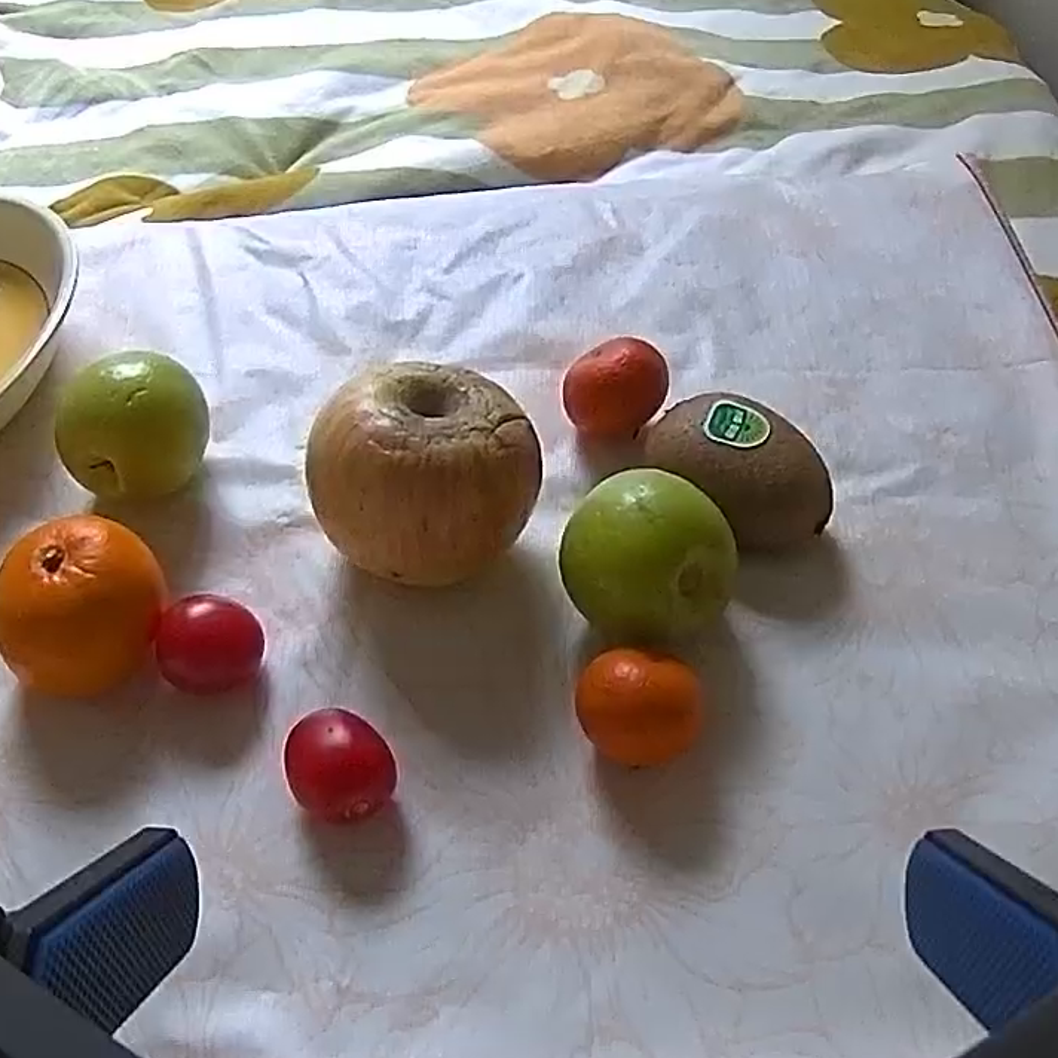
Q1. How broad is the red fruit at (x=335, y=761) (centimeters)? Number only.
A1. 3.2

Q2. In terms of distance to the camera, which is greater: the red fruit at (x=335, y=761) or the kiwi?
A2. kiwi

